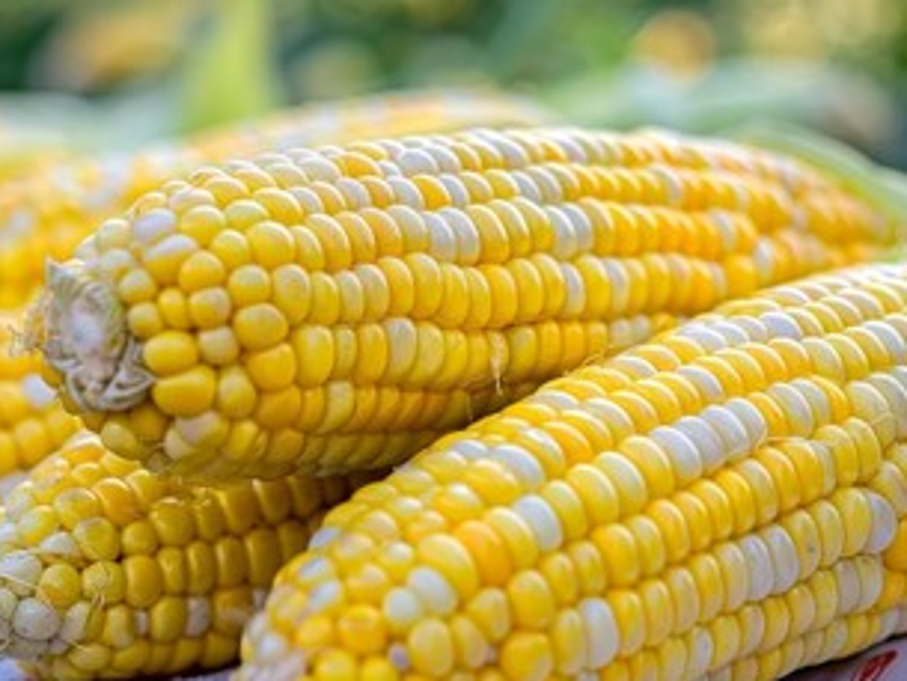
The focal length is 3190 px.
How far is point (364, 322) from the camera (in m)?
0.541
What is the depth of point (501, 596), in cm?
50.9
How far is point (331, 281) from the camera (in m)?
0.535
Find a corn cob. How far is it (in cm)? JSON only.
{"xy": [411, 283], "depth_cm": 54.7}
